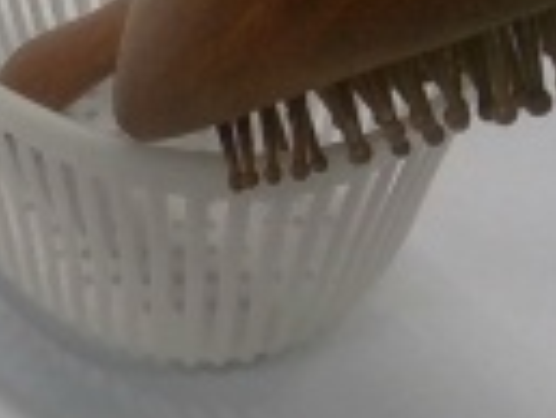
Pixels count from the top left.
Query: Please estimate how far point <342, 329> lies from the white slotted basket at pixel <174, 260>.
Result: 6.9 cm.
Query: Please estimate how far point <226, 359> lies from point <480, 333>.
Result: 6.6 cm.
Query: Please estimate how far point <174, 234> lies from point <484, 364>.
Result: 9.9 cm.
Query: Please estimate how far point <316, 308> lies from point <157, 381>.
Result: 4.5 cm.
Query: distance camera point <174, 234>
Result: 18.1 cm.
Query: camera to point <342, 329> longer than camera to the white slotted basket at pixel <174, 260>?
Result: Yes.
